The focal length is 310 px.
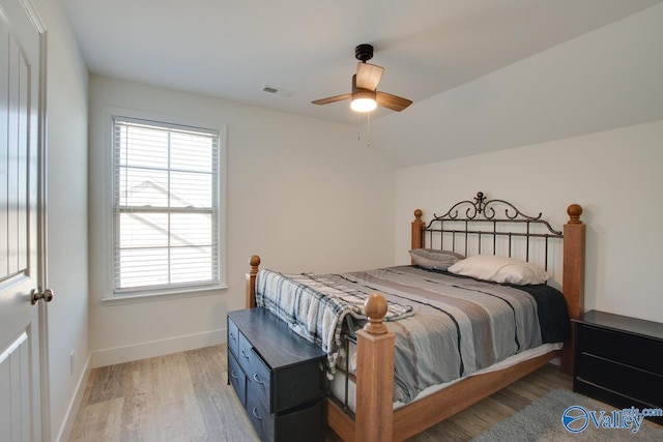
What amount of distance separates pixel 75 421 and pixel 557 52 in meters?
4.17

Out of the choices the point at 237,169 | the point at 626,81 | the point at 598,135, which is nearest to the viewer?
the point at 626,81

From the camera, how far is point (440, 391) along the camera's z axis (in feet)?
5.96

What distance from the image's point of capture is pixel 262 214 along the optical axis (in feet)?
11.7

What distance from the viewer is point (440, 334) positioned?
1.80m

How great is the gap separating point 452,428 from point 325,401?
91 centimetres

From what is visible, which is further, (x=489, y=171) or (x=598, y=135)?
(x=489, y=171)

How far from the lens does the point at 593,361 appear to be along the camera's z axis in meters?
2.33

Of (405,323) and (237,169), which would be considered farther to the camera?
(237,169)

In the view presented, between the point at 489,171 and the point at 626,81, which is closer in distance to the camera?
the point at 626,81

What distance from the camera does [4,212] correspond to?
1033mm

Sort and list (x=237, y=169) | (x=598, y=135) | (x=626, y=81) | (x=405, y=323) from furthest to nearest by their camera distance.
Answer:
(x=237, y=169)
(x=598, y=135)
(x=626, y=81)
(x=405, y=323)

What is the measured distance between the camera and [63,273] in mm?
1891

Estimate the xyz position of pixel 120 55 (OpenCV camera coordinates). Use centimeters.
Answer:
(-165, -130, 245)

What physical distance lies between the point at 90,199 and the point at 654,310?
4.66m

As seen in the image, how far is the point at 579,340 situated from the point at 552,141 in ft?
5.79

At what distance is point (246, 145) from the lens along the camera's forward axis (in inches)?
136

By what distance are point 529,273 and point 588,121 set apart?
137cm

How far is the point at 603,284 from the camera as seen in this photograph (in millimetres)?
2631

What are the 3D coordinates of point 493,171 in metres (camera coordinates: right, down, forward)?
(1.78, -0.55, 3.44)

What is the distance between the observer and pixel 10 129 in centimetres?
109

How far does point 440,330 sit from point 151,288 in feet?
8.71

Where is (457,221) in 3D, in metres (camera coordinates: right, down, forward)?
(1.52, 0.00, 3.78)
